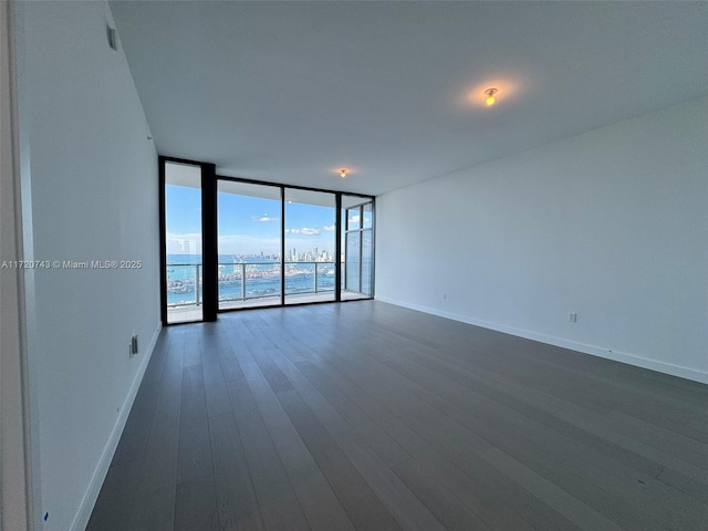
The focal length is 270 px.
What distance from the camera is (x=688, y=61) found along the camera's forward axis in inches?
80.1

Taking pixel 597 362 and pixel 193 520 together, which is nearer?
pixel 193 520

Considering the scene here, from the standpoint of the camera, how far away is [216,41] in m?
1.87

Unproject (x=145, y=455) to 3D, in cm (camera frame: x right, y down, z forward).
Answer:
(-117, 106, 151)

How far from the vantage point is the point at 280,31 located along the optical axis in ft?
5.85

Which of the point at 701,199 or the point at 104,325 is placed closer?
the point at 104,325

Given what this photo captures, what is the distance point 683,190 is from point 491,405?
9.30 ft

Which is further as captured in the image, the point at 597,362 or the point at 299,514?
the point at 597,362

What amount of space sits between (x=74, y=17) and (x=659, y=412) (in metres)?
4.22

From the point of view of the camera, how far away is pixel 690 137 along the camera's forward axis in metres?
2.55

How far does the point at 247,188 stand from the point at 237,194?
488mm

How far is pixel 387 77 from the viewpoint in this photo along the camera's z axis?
221 cm

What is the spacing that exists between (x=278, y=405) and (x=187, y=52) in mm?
2693

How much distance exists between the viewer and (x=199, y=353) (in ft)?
9.92

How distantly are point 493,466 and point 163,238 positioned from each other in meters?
4.74

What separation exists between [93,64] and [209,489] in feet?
7.27

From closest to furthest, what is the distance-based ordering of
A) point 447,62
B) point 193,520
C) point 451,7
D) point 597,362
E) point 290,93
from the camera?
point 193,520
point 451,7
point 447,62
point 290,93
point 597,362

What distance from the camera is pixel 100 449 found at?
134 cm

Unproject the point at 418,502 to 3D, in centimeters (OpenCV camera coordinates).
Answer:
(30, 109, 123)

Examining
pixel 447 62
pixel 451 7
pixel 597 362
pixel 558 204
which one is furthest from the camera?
pixel 558 204

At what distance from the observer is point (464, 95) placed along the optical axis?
245cm

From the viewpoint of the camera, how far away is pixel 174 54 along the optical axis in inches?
78.5

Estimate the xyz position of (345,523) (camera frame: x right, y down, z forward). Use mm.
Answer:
(-35, 1089, 1134)
